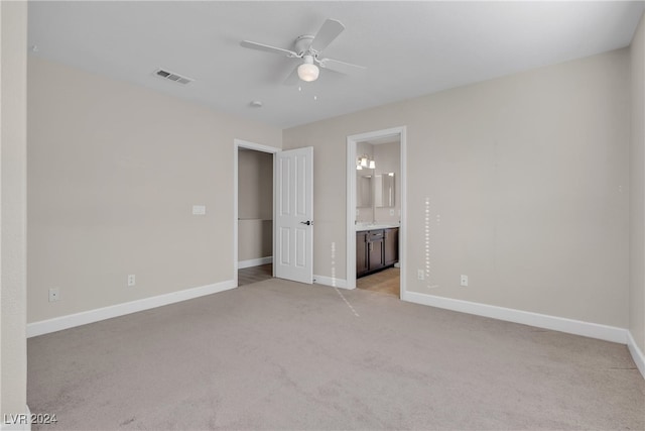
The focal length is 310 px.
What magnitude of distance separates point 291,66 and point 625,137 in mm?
3008

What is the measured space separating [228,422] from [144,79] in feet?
11.0

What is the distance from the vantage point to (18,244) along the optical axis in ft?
4.93

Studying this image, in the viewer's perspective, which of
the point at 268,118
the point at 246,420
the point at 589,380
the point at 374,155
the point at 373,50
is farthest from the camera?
the point at 374,155

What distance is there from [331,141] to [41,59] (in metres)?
3.30

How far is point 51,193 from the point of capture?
294cm

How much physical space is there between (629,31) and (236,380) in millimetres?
3906

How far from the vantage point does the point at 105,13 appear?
221 cm

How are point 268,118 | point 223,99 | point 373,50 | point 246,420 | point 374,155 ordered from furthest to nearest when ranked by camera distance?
point 374,155, point 268,118, point 223,99, point 373,50, point 246,420

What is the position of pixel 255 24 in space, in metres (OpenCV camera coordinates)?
(-0.50, -1.43, 2.35)

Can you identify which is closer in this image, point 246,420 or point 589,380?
point 246,420

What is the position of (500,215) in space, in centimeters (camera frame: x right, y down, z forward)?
(187, 0, 329)

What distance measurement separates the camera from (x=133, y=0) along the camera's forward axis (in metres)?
2.08

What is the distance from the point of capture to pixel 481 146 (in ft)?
11.2

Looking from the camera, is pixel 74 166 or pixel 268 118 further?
pixel 268 118

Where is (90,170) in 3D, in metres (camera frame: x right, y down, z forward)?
(-2.36, -0.46, 3.18)

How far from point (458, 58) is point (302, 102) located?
6.24ft

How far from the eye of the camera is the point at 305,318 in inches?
130

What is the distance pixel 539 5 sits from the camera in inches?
84.0

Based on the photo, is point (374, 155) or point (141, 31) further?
point (374, 155)

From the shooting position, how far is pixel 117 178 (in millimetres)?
3377

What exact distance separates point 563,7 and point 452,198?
1.92 metres

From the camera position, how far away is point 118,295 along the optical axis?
338 centimetres
